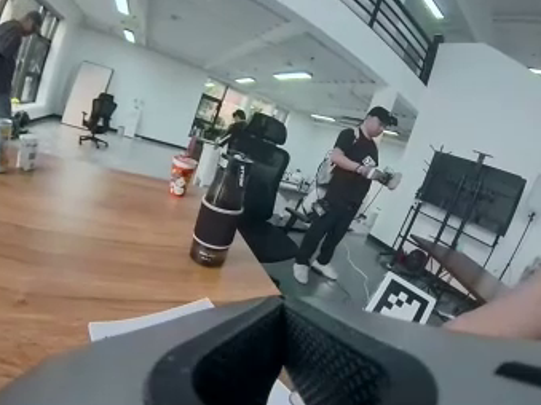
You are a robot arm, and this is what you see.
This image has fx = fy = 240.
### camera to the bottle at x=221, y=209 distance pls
48.1 centimeters

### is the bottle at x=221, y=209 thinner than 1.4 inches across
Nope

